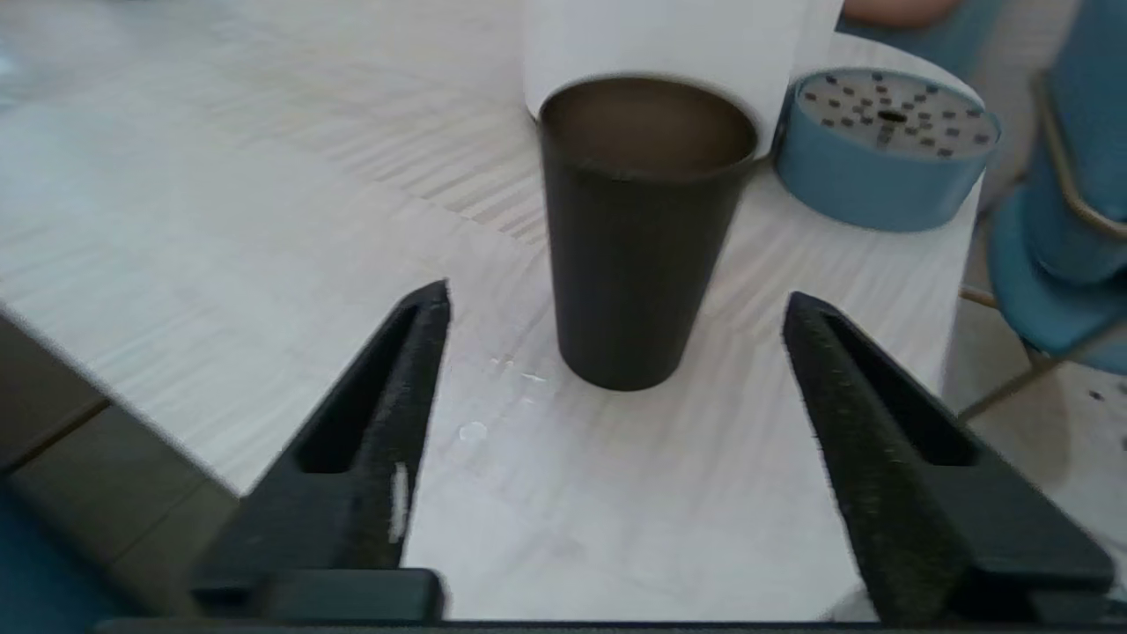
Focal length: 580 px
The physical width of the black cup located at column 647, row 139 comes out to 0.069 m.
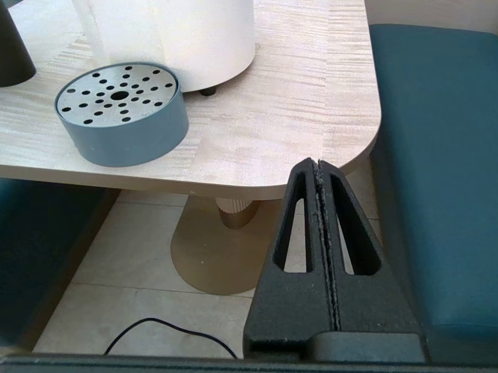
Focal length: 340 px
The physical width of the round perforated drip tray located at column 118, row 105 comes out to 0.109 m.
